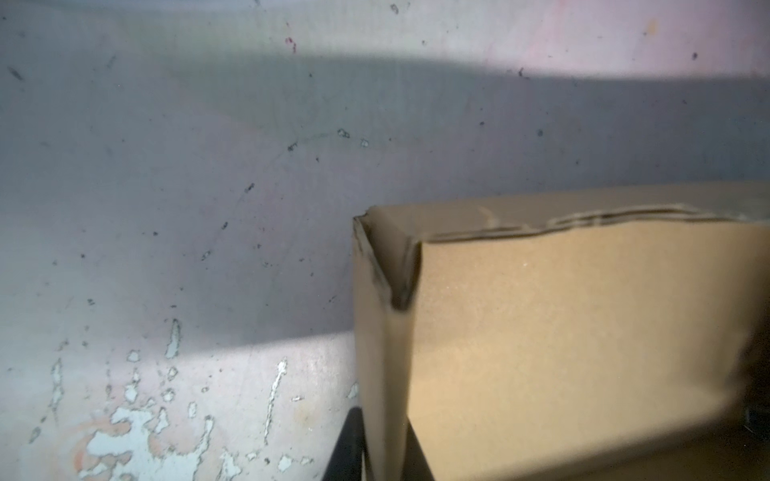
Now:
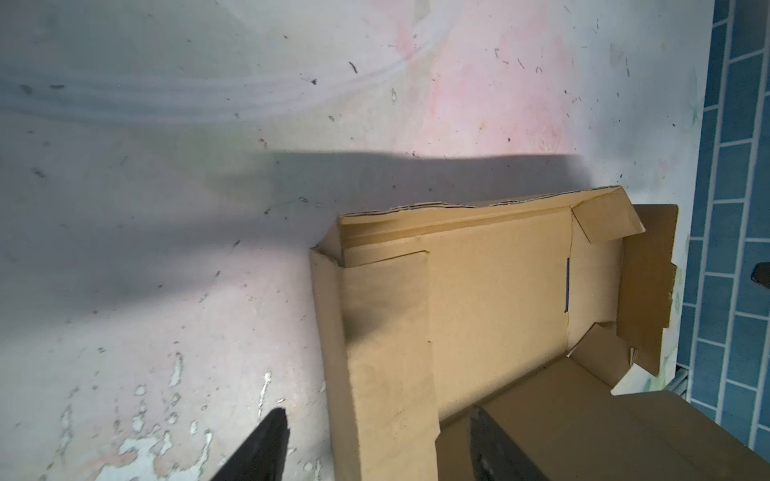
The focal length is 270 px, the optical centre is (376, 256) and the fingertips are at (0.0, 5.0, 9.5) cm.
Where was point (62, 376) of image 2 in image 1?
[51, 325]
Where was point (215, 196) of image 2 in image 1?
[224, 120]
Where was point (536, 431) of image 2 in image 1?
out of view
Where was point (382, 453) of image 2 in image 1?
out of view
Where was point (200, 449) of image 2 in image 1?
[199, 436]
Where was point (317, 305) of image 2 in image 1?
[353, 300]
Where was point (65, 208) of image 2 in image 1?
[44, 122]
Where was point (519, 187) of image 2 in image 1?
[697, 140]
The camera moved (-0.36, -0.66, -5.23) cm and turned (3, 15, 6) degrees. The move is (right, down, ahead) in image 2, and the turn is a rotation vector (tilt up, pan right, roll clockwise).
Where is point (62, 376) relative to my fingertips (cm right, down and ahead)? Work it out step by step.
In image 1: (51, 325)
Lens distortion: small
Without the rotation = (51, 325) rotated by (-3, -15, -6) degrees = (-207, 439)
Disparity in x = -207 - 62 = -269 px
Pixels from centre = -207 - 376 = -583 px
Depth = (focal length · move right - pixels from centre · move ahead) / disparity = (270 · (-0.36) - (-583) · (-5.23)) / (-269) = (-97.2 - 3049.09) / (-269) = -3146.29 / (-269) = 11.7 cm
Right of the camera ≈ -13.7 cm
Down from the camera ≈ 4.8 cm
From the fingertips = (right, down, depth) - fingertips = (-13.7, 4.8, 11.7) - (0.0, 5.0, 9.5) = (-13.7, -0.2, 2.2) cm
Between the fingers? no
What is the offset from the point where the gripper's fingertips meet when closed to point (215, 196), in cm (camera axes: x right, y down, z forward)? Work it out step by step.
In image 1: (224, 120)
Lens distortion: small
Without the rotation = (224, 120) rotated by (-3, -15, -6) degrees = (101, 133)
Disparity in x = 101 - 215 = -114 px
Pixels from centre = 101 - 376 = -275 px
Depth = (focal length · move right - pixels from centre · move ahead) / disparity = (270 · (-0.36) - (-275) · (-5.23)) / (-114) = (-97.2 - 1438.25) / (-114) = -1535.45 / (-114) = 13.5 cm
Right of the camera = (x - centre x) · depth / focal length = (215 - 376) · 13.5 / 270 = -8.1 cm
Down from the camera = (y - centre y) · depth / focal length = (196 - 256) · 13.5 / 270 = -3.0 cm
From the fingertips = (right, down, depth) - fingertips = (-8.1, -3.0, 13.5) - (0.0, 5.0, 9.5) = (-8.1, -8.0, 4.0) cm
Between the fingers? no
